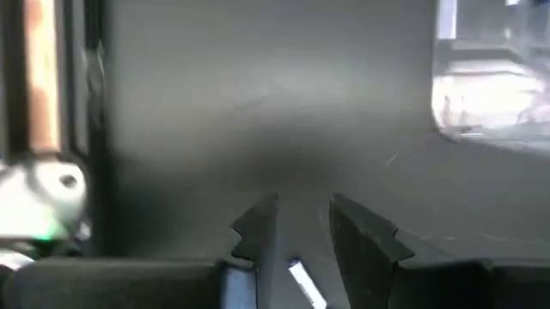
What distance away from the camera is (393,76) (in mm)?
203

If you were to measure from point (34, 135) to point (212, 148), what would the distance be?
109 mm

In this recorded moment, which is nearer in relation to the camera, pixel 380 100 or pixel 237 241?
pixel 237 241

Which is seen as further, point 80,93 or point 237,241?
point 80,93

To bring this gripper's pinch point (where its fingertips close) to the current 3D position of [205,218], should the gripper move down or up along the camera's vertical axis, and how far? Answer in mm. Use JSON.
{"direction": "down", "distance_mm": 27}

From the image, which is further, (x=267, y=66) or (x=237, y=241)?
(x=267, y=66)

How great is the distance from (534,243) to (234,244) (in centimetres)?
26.6

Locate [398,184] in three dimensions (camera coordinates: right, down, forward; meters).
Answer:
(0.091, 0.021, 0.210)

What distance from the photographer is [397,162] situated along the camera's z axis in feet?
0.684

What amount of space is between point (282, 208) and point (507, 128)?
180 millimetres

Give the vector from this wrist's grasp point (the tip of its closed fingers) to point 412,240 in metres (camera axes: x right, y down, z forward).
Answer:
(0.023, 0.001, -0.043)

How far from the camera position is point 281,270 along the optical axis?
0.702 ft

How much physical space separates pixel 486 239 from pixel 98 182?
11.65 inches

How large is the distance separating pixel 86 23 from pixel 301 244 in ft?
0.718

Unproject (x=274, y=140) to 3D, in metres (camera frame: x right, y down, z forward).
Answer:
(-0.002, -0.012, 0.205)

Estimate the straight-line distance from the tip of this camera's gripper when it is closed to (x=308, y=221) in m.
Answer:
0.106

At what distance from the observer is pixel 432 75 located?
7.96 inches

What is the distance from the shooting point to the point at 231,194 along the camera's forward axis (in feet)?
0.682

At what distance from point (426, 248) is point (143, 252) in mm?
207

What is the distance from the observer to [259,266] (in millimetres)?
67

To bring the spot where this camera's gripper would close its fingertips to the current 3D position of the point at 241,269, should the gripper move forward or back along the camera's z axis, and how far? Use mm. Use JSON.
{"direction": "back", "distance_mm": 59}

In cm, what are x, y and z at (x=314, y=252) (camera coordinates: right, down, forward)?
(2.8, 7.3, 21.3)

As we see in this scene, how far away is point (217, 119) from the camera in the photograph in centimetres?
20.2

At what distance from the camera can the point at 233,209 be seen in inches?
8.22

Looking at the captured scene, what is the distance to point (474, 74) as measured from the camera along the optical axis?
203mm
